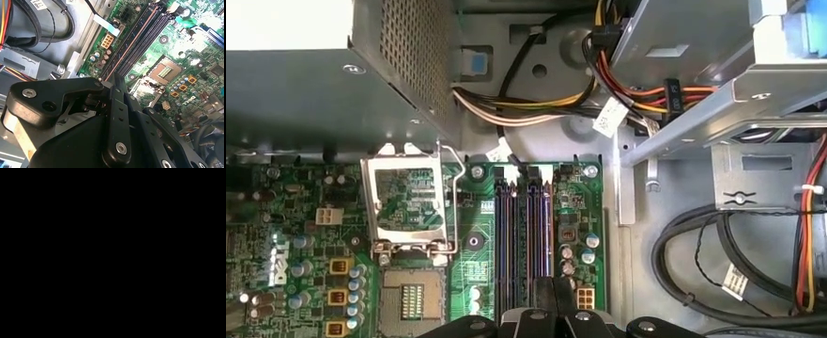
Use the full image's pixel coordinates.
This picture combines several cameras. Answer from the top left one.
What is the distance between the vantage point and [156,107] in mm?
270

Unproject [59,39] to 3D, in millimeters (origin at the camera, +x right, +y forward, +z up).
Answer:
(-77, 202, 66)

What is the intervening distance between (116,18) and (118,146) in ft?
0.522

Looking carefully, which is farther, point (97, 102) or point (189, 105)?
point (189, 105)

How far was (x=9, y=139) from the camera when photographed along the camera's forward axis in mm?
72

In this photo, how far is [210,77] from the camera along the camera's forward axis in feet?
0.735

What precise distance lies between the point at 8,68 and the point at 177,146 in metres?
0.243

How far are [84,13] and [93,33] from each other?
2.8cm

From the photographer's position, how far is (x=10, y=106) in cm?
6.4

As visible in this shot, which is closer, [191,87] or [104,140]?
[104,140]

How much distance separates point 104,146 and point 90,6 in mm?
162

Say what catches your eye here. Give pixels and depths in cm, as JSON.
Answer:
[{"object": "ram", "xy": [131, 45], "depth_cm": 18.6}]

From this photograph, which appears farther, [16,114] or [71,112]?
[71,112]

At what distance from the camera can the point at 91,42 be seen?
8.19 inches

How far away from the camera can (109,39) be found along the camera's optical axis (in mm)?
182

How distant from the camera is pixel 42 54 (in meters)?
0.227

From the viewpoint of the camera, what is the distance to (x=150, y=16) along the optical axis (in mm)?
147

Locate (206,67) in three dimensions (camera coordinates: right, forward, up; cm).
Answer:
(14.7, 21.3, 2.5)
